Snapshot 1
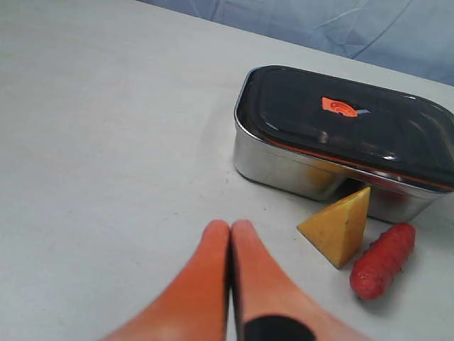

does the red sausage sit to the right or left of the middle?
right
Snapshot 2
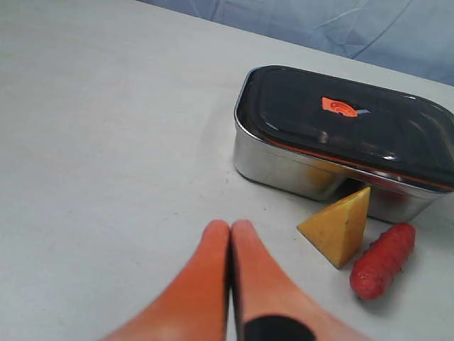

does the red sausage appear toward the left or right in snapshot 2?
right
